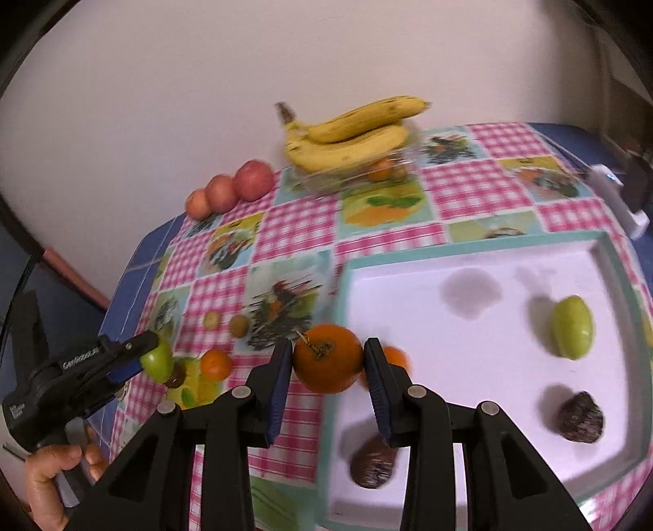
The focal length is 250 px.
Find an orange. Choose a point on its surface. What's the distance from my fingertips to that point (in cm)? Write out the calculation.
Where the fingertips would meet: pixel (327, 349), depth: about 12.9 cm
Orange: pixel (327, 358), depth: about 10.6 cm
Forward = object depth - fingertip depth = 10.6 - 12.9 = -2.3 cm
Right of the fingertips: about 0.0 cm
Down from the fingertips: about -0.3 cm
Straight-line distance = sqrt(forward^2 + right^2 + down^2) = sqrt((-2.3)^2 + 0.0^2 + (-0.3)^2) = 2.3 cm
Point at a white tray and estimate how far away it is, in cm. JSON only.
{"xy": [469, 262], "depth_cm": 20.5}
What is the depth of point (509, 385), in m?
0.141
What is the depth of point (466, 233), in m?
0.223
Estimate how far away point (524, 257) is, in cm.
18.4
